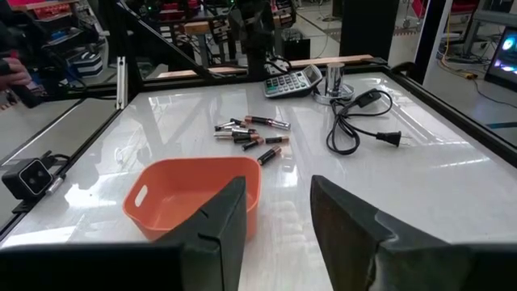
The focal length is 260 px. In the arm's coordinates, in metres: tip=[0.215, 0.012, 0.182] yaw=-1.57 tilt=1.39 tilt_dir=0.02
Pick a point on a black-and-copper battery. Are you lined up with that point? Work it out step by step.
Black-and-copper battery: pixel (259, 141)
Going straight down, the gripper lands: below the picture
Gap right in the picture ~ -0.022 m
Gap up in the picture ~ 0.324 m
Picture right, in the arm's axes = (cos(yaw), sin(yaw)) = (cos(-1.57), sin(-1.57)) = (0.001, -1.000)
Picture up, in the arm's axes = (-sin(yaw), cos(yaw)) = (1.000, 0.001)
Move = gap right * picture right + gap up * picture up = -0.022 * (0.001, -1.000) + 0.324 * (1.000, 0.001) = (0.324, 0.022) m
Target = tip + move = (0.215, 0.012) + (0.324, 0.022) = (0.539, 0.034) m
Length of the move = sqrt(0.324**2 + 0.022**2) = 0.325 m
Lined up (within 0.02 m)? 0.325 >= 0.02, so no
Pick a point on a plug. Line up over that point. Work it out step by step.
Plug: pixel (392, 137)
Going straight down, the gripper lands: below the picture
Gap right in the picture ~ 0.196 m
Gap up in the picture ~ 0.294 m
Picture right, in the arm's axes = (cos(yaw), sin(yaw)) = (cos(-1.57), sin(-1.57)) = (0.001, -1.000)
Picture up, in the arm's axes = (-sin(yaw), cos(yaw)) = (1.000, 0.001)
Move = gap right * picture right + gap up * picture up = 0.196 * (0.001, -1.000) + 0.294 * (1.000, 0.001) = (0.294, -0.196) m
Target = tip + move = (0.215, 0.012) + (0.294, -0.196) = (0.509, -0.184) m
Length of the move = sqrt(0.294**2 + (-0.196)**2) = 0.353 m
Already lined up (within 0.02 m)? 0.353 >= 0.02, so no
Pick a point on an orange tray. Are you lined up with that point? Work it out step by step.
Orange tray: pixel (178, 183)
Going straight down, the gripper lands: below the picture
Gap right in the picture ~ -0.135 m
Gap up in the picture ~ 0.205 m
Picture right, in the arm's axes = (cos(yaw), sin(yaw)) = (cos(-1.57), sin(-1.57)) = (0.001, -1.000)
Picture up, in the arm's axes = (-sin(yaw), cos(yaw)) = (1.000, 0.001)
Move = gap right * picture right + gap up * picture up = -0.135 * (0.001, -1.000) + 0.205 * (1.000, 0.001) = (0.205, 0.135) m
Target = tip + move = (0.215, 0.012) + (0.205, 0.135) = (0.420, 0.147) m
Length of the move = sqrt(0.205**2 + 0.135**2) = 0.245 m
Lined up (within 0.02 m)? 0.245 >= 0.02, so no
